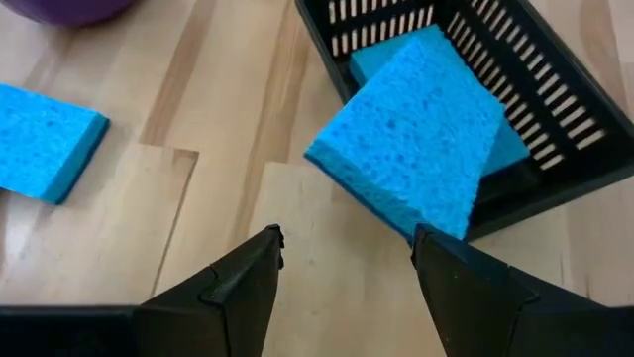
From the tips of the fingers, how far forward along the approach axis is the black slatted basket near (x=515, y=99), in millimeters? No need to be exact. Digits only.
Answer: 96
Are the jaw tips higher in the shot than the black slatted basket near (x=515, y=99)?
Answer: no
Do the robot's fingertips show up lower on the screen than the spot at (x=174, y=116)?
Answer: yes
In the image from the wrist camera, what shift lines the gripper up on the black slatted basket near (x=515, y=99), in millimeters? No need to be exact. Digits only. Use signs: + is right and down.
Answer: [105, -37]
